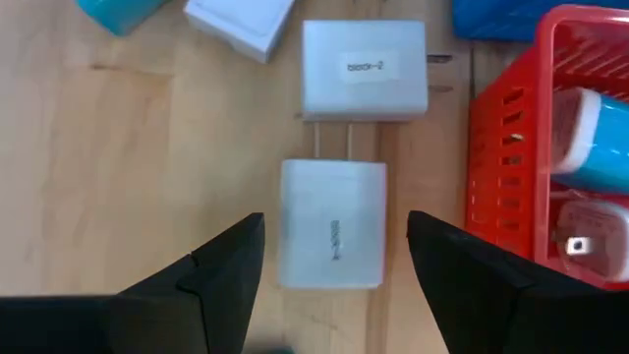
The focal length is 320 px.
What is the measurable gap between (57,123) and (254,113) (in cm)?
8.0

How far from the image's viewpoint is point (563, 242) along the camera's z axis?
0.424 ft

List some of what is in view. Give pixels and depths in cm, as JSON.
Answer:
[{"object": "red tray", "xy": [511, 129], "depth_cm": 10.3}, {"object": "white charger block", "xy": [333, 223], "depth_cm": 11.1}]

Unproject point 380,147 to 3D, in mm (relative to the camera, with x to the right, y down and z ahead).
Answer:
(30, -12, 142)

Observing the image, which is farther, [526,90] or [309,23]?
[309,23]

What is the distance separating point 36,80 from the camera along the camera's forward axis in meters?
0.130

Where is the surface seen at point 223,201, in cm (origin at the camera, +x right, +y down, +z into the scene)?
(-3.8, 1.1, 13.6)

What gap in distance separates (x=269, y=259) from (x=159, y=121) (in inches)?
2.94

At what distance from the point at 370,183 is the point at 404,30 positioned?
6.0 cm

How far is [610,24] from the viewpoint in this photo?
3.48 inches

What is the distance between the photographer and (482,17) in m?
0.125

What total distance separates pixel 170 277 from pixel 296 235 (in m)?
0.053

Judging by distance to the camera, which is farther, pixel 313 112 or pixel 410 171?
pixel 410 171

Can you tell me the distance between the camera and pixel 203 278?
0.063 m

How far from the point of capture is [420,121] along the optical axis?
0.471 ft

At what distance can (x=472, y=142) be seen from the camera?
5.54 inches

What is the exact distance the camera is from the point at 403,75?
120mm

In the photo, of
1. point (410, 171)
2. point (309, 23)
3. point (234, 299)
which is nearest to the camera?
point (234, 299)
